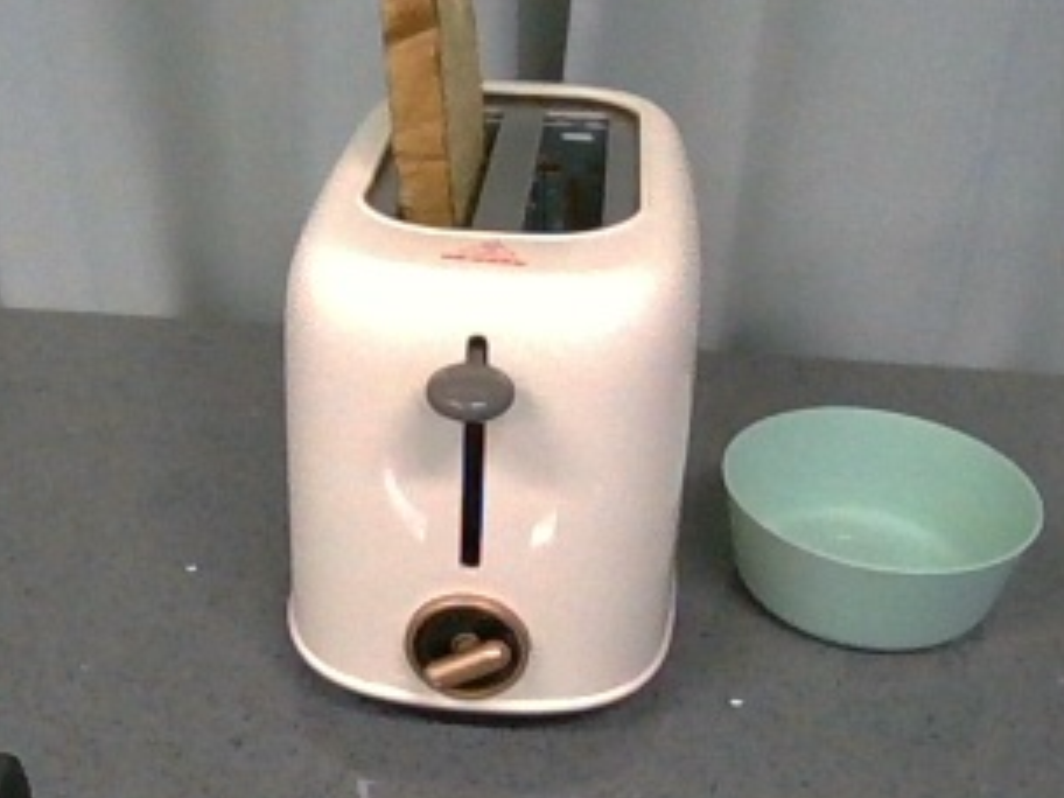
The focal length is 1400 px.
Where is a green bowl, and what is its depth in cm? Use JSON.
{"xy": [883, 526], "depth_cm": 58.7}
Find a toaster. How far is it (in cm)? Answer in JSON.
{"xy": [495, 369], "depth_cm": 38.7}
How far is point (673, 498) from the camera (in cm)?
44.5
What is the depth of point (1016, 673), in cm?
51.1
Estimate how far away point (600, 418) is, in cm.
40.5
